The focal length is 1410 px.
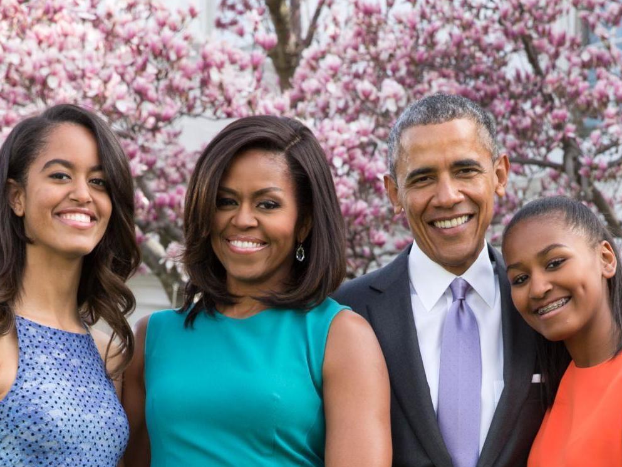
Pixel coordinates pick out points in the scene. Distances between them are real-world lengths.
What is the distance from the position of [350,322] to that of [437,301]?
0.49 meters

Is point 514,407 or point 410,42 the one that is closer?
point 514,407

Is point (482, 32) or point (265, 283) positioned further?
point (482, 32)

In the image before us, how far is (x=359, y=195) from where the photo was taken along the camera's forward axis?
23.6 ft

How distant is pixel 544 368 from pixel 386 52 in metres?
4.36

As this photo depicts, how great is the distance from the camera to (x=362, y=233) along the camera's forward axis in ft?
23.2

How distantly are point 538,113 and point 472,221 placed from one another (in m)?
3.80

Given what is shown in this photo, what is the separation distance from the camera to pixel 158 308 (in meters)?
10.6

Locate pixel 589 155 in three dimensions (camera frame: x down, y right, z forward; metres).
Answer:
(-0.41, 1.44, 7.34)

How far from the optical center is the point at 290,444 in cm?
309

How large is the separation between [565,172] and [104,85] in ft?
7.78

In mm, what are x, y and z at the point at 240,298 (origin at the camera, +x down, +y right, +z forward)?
(151, -166, 3300)

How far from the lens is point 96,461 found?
124 inches

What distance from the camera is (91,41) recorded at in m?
6.91

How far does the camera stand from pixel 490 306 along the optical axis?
3.63 m

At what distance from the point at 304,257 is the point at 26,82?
381cm

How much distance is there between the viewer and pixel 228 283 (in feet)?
10.9

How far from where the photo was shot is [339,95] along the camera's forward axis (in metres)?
7.31

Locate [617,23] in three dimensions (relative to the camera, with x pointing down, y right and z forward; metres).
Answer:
(-1.14, 1.66, 7.70)

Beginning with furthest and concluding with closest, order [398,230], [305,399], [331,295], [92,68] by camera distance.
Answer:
[398,230] > [92,68] > [331,295] > [305,399]

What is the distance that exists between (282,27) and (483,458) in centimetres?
529

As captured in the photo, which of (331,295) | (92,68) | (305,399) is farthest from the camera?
(92,68)

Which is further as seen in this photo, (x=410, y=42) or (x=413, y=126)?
(x=410, y=42)
